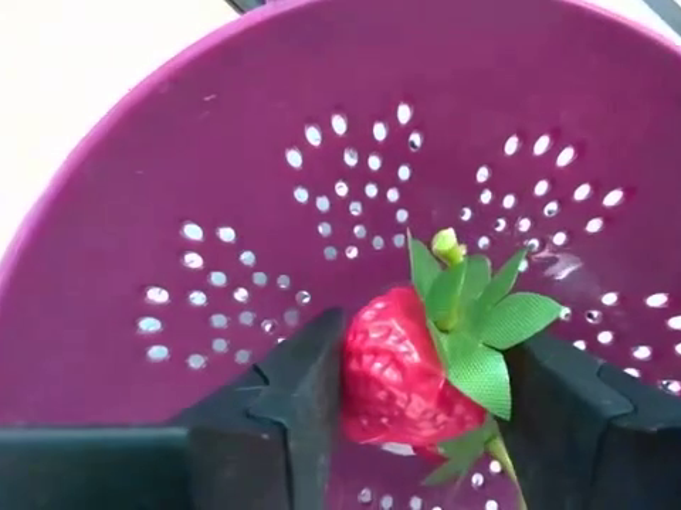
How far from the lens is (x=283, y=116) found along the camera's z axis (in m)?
0.094

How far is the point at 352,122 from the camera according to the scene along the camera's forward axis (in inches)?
4.02

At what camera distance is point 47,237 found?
74 mm

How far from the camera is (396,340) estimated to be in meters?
0.091

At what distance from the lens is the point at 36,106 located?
28.3 centimetres

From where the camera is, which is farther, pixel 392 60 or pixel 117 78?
pixel 117 78

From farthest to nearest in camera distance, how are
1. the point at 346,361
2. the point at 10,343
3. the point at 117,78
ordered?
1. the point at 117,78
2. the point at 346,361
3. the point at 10,343

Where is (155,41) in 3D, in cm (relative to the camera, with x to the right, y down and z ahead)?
(-11.2, -13.0, 28.9)

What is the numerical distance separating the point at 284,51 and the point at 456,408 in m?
0.074

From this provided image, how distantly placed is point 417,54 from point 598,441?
0.245ft

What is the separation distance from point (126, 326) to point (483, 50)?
8.9cm

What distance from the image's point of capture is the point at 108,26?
28.9 centimetres

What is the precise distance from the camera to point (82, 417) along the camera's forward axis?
0.281ft

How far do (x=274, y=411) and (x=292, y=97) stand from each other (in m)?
0.059

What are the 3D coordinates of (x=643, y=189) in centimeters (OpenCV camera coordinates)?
(7.1, -1.6, 10.3)

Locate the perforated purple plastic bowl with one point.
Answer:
[212,213]

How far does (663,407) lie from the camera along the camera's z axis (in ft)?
0.190

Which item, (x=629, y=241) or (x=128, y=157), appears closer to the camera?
(x=128, y=157)
